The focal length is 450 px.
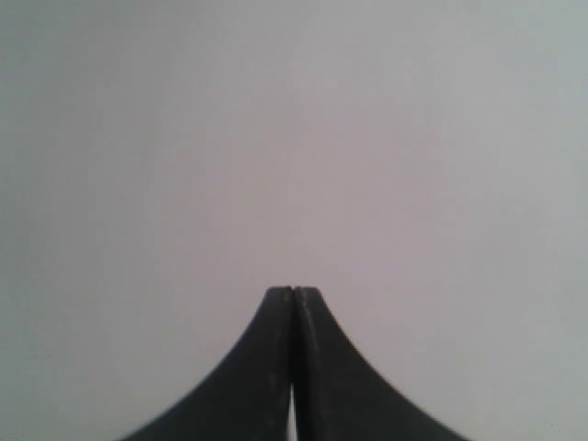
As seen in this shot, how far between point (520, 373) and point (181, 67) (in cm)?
62.2

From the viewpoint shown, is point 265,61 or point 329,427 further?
point 265,61

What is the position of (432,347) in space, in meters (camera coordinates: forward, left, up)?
(0.632, -0.194, -0.205)

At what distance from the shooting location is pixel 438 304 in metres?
0.63

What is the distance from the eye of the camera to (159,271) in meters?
0.62

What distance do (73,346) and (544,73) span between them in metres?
0.73

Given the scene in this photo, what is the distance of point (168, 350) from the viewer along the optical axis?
2.049ft

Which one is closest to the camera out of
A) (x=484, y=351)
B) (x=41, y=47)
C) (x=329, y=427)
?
(x=329, y=427)

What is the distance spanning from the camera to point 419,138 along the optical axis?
60.6 cm

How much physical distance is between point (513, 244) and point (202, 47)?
0.49m

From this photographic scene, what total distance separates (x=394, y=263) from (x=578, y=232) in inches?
9.86

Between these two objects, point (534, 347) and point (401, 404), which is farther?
point (534, 347)

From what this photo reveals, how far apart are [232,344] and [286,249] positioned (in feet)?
0.50

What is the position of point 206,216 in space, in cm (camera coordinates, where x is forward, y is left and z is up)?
(61.2, 11.7, -2.2)

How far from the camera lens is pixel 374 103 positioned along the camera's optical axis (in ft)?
1.97

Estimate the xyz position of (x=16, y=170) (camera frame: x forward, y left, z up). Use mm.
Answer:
(604, 364, 39)

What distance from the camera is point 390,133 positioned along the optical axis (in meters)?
0.60

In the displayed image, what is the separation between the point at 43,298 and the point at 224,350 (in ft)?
0.83

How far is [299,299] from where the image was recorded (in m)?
0.11

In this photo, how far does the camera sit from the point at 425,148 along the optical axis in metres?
0.61

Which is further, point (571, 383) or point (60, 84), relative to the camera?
point (571, 383)

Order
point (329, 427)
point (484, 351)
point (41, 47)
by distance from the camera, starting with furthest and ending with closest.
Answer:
point (484, 351), point (41, 47), point (329, 427)

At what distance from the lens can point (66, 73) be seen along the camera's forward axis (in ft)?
1.95
